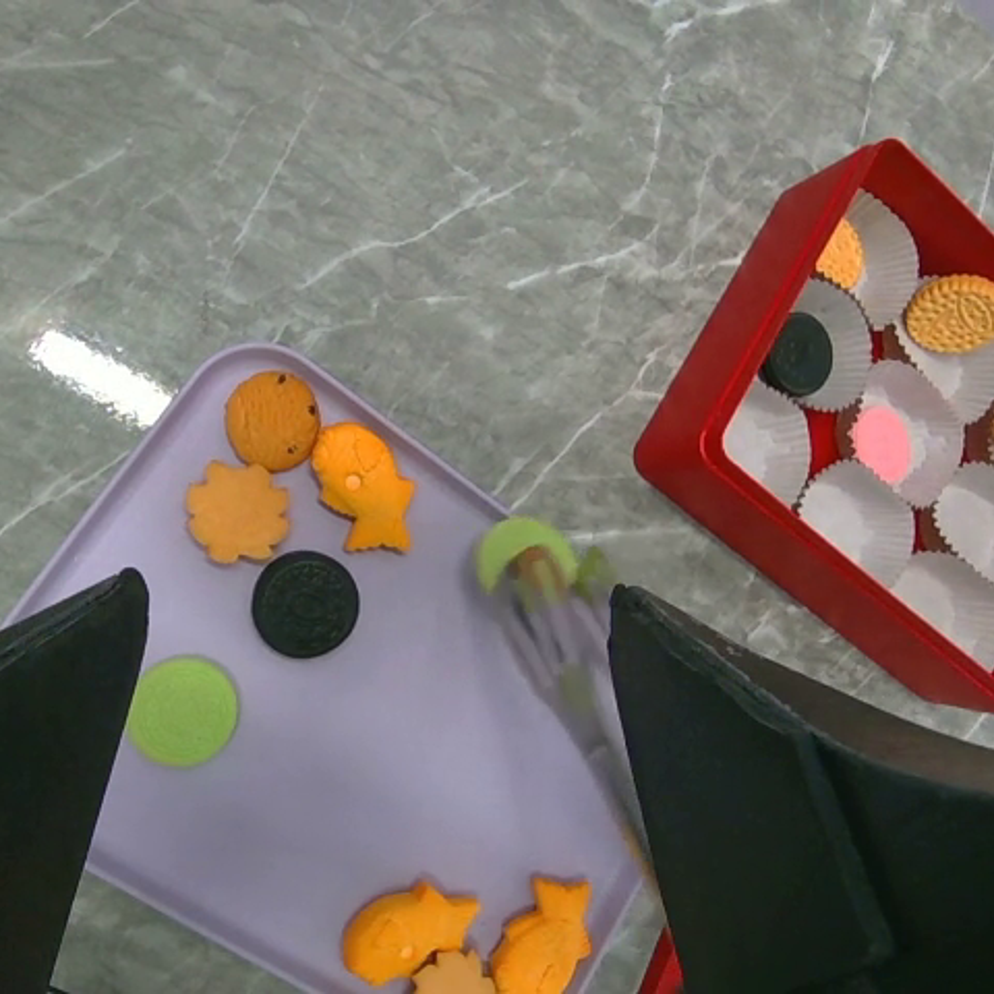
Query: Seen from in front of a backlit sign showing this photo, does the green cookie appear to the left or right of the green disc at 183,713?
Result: Right
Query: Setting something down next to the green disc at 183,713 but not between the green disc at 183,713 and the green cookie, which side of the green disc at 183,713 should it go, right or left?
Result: Left
